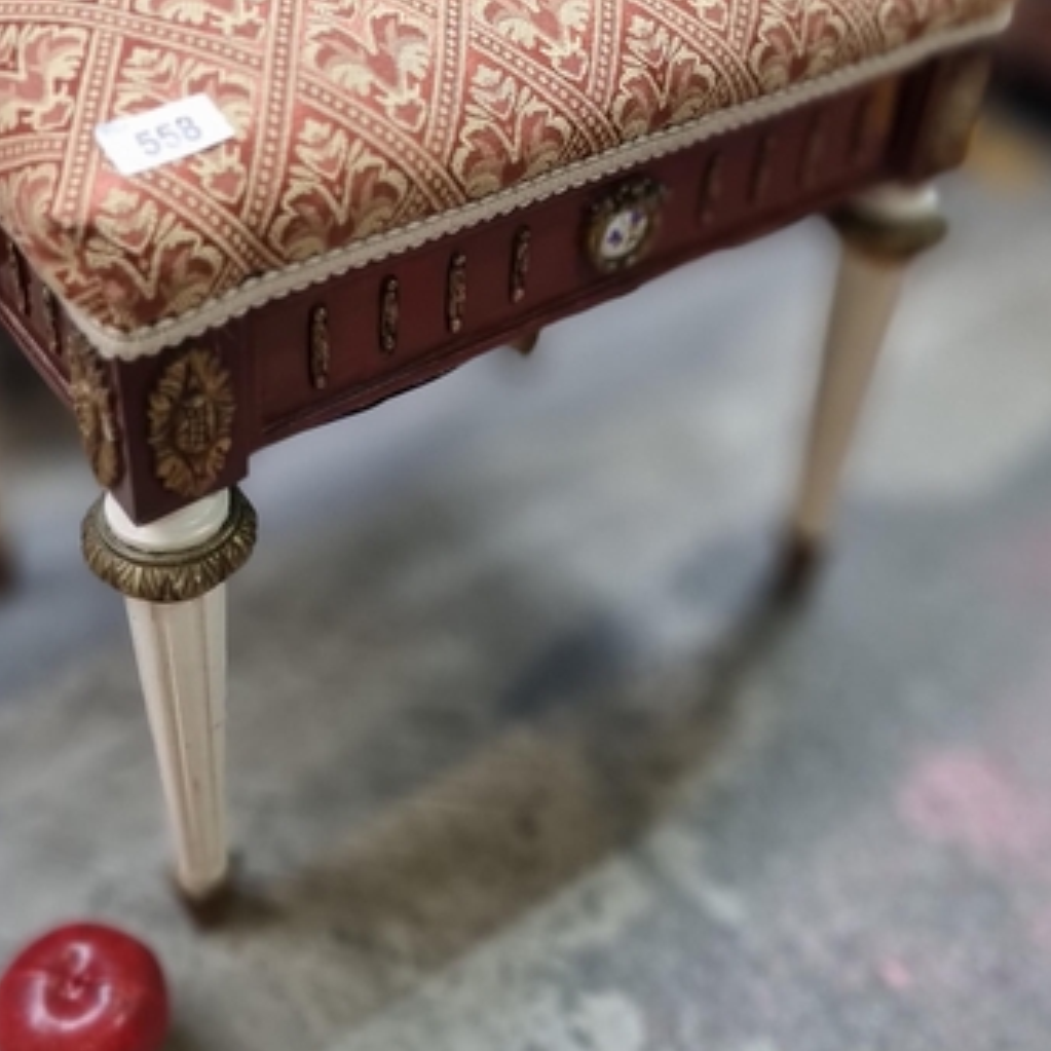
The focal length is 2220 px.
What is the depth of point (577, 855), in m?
1.510
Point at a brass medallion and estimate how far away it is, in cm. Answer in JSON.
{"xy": [94, 411], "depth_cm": 112.9}
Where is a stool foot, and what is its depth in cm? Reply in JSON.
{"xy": [183, 664], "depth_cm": 124.2}
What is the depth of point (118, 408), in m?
1.109
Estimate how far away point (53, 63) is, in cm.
110.6
